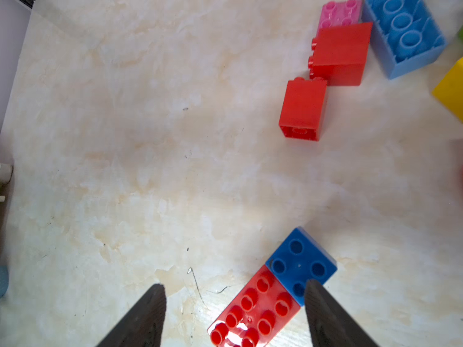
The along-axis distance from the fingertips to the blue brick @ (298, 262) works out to 32 millimetres.
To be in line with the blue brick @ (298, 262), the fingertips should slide 39 millimetres right.
